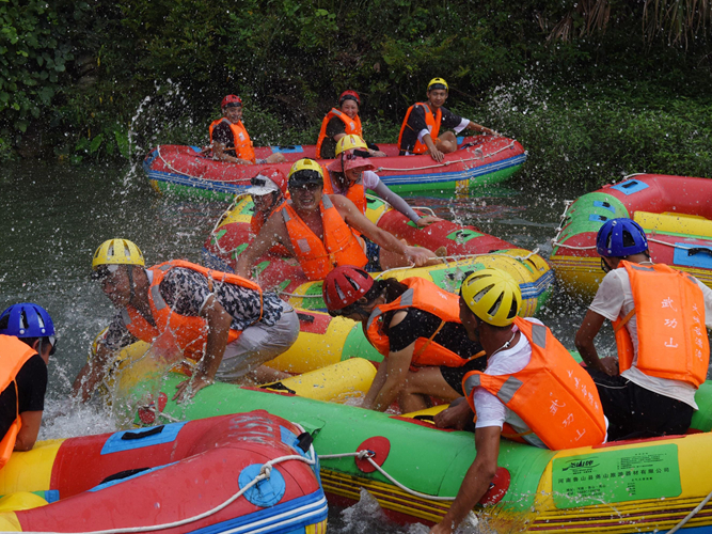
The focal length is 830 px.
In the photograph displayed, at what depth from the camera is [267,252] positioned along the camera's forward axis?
265 inches

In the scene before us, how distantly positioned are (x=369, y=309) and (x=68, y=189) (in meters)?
8.66

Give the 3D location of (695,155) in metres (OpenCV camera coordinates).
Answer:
(4.43, -1.46, 10.95)

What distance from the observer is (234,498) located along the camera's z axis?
9.98ft

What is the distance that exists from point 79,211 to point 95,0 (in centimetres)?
624

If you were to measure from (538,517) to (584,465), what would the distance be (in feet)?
0.94

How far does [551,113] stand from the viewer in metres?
12.3

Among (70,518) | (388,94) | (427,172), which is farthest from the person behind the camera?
(388,94)

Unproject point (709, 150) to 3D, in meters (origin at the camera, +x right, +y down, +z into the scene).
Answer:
(4.67, -1.55, 11.11)

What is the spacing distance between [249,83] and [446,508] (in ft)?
39.6

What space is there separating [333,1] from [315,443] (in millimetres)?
11710

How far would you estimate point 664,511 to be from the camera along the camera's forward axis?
337 centimetres

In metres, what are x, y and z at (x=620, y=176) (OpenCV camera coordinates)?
(3.61, -1.23, 11.43)

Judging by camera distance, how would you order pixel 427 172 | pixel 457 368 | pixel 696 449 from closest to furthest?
pixel 696 449, pixel 457 368, pixel 427 172

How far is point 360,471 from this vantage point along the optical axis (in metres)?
3.90

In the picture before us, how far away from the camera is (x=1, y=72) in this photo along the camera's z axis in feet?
45.3

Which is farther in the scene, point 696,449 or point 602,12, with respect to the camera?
point 602,12

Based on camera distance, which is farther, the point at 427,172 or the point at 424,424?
the point at 427,172

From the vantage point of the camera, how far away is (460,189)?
1099 centimetres

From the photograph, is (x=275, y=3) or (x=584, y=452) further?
(x=275, y=3)

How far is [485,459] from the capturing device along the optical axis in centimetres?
324

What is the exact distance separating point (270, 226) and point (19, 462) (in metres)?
2.84

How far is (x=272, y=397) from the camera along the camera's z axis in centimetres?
439
